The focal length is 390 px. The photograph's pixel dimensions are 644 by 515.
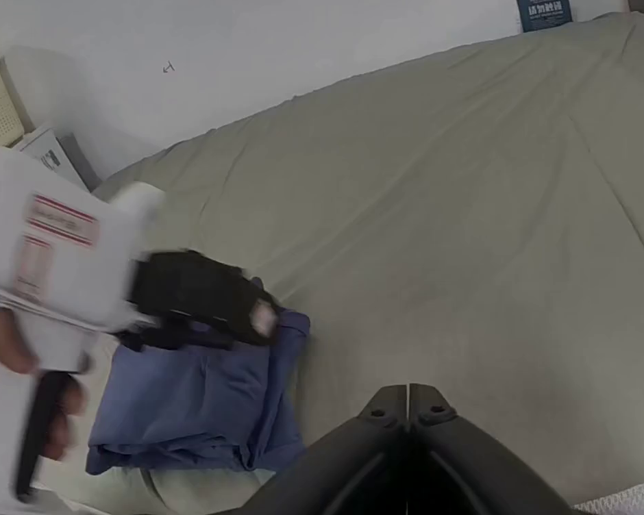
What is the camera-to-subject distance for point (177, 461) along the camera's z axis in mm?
297

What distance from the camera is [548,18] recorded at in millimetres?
918

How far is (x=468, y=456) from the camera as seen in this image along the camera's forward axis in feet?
0.23

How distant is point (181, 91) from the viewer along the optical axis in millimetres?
1304

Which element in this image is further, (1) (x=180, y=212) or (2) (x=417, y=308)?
(1) (x=180, y=212)

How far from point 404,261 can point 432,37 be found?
0.99 metres

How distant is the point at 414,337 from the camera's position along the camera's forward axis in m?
0.32

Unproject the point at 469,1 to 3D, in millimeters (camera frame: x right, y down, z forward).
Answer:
(418, -785, 952)

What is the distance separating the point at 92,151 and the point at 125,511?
1641mm

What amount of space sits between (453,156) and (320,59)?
0.85 m

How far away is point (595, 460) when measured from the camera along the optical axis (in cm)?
18.1

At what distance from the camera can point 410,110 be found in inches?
26.83

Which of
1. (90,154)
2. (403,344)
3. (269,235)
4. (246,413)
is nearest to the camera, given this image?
(246,413)

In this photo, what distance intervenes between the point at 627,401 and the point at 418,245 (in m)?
0.25

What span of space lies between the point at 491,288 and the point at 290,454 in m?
0.22

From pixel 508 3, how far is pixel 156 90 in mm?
1268

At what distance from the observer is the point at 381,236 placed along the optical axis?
0.43 m

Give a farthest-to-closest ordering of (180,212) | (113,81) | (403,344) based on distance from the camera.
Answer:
(113,81), (180,212), (403,344)

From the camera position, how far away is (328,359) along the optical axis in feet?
1.12

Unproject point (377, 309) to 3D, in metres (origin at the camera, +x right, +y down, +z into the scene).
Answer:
(0.050, 0.049, 0.357)

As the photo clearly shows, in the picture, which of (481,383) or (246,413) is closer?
(481,383)

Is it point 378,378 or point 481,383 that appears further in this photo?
point 378,378

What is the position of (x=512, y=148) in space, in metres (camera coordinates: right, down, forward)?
(0.246, -0.142, 0.450)
